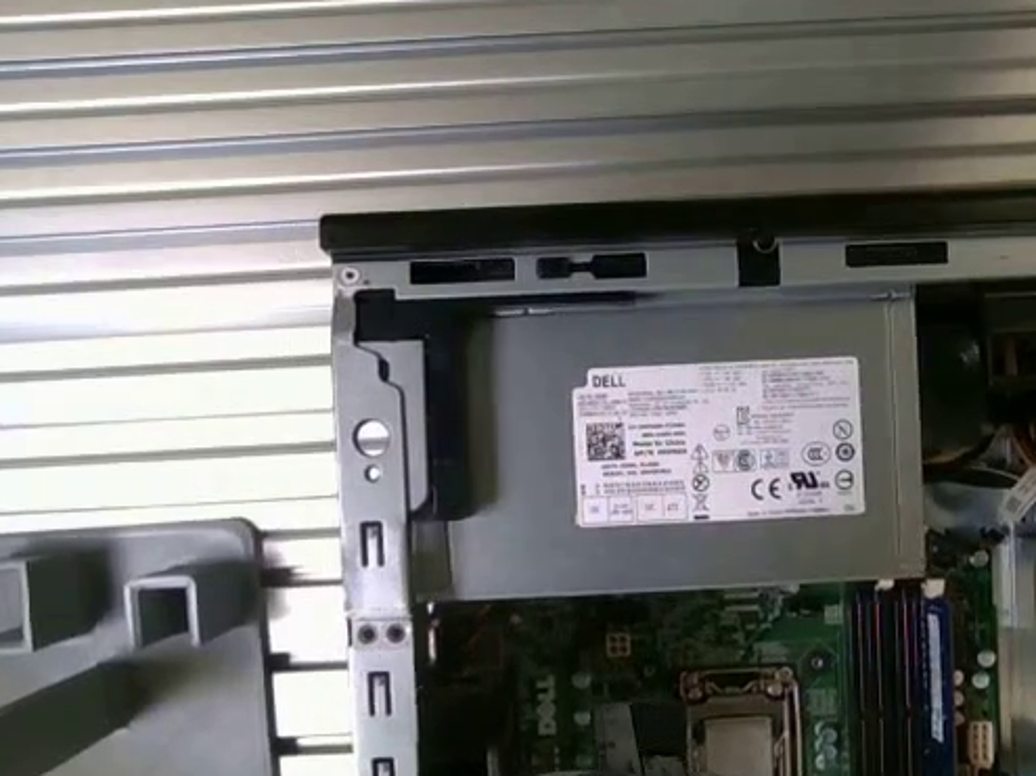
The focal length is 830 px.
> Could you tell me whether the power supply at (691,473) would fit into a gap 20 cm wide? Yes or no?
Yes.
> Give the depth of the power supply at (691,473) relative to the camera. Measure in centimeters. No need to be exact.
About 22 cm.
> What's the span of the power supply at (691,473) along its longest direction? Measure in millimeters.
About 121 mm.
